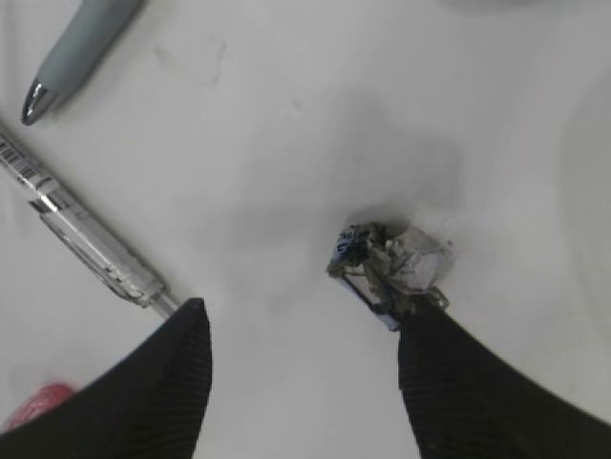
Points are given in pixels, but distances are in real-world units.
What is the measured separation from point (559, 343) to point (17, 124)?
20.1 centimetres

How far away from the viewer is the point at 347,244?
15.0cm

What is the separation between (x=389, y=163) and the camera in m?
0.152

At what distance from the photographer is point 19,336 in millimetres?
185

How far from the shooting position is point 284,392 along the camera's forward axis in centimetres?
18.1

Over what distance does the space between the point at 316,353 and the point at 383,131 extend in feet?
0.279

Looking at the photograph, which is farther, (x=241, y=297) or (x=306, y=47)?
(x=241, y=297)

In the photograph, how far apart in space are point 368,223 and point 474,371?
0.244 feet

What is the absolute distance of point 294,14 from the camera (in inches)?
5.59

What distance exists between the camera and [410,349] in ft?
0.361

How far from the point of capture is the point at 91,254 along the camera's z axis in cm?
16.1

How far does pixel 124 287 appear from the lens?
163 millimetres

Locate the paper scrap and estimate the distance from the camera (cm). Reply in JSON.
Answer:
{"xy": [390, 269], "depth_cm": 14.2}

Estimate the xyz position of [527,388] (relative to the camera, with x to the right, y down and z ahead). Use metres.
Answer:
(0.036, 0.029, 0.078)

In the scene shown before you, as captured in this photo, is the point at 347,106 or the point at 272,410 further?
the point at 272,410

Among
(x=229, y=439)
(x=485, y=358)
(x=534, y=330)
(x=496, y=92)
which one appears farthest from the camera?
(x=229, y=439)

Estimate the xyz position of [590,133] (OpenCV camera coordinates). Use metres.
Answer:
(0.087, -0.024, 0.145)

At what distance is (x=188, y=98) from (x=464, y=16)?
3.47 inches
